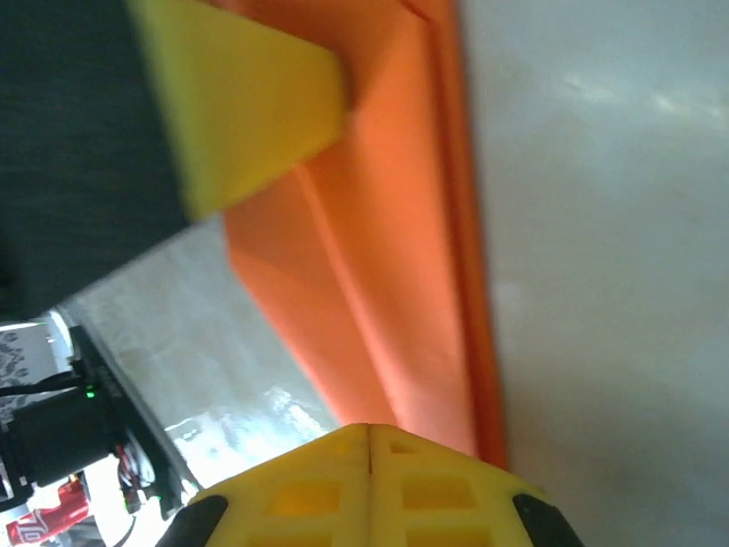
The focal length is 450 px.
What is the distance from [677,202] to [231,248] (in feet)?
0.407

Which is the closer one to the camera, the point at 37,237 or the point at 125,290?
the point at 37,237

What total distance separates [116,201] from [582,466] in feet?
0.294

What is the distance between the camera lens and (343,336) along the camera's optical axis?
0.118 metres

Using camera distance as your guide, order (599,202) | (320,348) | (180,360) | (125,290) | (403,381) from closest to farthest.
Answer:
(599,202)
(403,381)
(320,348)
(180,360)
(125,290)

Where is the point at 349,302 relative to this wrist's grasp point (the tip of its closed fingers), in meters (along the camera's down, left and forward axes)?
(-0.029, 0.005, 0.019)

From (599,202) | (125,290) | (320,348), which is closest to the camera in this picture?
(599,202)

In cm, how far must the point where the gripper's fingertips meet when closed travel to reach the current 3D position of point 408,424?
1.8

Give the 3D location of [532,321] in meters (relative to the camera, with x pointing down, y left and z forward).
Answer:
(0.008, -0.029, 0.077)

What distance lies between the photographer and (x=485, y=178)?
0.251 feet

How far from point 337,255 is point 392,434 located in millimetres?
45

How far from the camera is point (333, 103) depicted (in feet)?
0.288

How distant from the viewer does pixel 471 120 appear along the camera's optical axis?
0.248ft

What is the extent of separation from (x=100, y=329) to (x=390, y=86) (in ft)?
1.139

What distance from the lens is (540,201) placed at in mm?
71

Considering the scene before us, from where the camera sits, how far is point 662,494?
0.224 feet

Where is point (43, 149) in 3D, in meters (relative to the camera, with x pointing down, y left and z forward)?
(-0.019, 0.048, 0.066)

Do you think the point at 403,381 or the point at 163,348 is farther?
the point at 163,348

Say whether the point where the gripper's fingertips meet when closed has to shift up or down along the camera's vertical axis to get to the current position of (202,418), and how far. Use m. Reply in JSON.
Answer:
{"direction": "down", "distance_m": 0.034}

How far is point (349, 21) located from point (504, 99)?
3.6 centimetres

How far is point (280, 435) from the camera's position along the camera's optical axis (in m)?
0.160

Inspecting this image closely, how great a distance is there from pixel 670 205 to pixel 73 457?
15.69 inches

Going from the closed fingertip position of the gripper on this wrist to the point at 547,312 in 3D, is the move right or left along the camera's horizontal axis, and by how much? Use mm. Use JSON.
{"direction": "right", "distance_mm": 30}

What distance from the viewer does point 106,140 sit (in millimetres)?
67

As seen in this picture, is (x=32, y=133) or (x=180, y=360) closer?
(x=32, y=133)

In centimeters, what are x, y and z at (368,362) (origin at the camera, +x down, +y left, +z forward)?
(2.1, -0.1, 11.3)

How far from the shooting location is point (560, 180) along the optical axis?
0.221 feet
